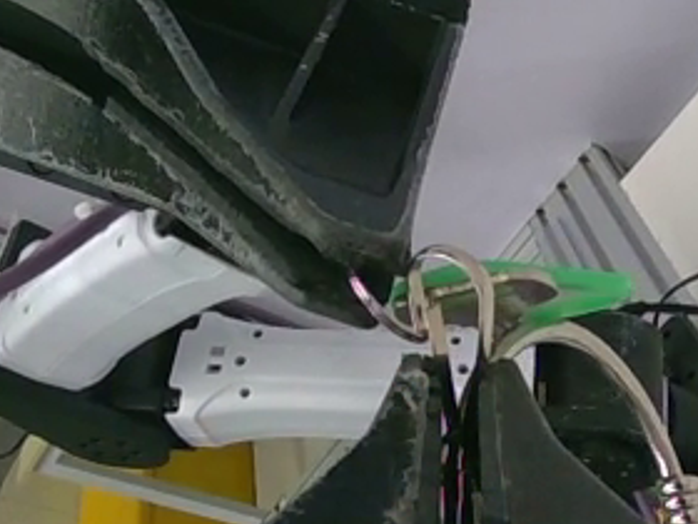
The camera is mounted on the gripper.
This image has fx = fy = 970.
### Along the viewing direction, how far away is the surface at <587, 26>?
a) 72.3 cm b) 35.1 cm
a) 72.3 cm

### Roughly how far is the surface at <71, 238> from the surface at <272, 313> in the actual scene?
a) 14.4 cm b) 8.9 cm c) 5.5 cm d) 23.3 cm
a) 14.4 cm

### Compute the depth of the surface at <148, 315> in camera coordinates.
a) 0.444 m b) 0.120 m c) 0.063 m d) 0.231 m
a) 0.444 m

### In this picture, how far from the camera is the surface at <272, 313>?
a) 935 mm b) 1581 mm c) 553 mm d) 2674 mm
c) 553 mm

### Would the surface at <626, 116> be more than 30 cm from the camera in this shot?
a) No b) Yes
b) Yes

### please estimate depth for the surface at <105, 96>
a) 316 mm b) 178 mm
b) 178 mm

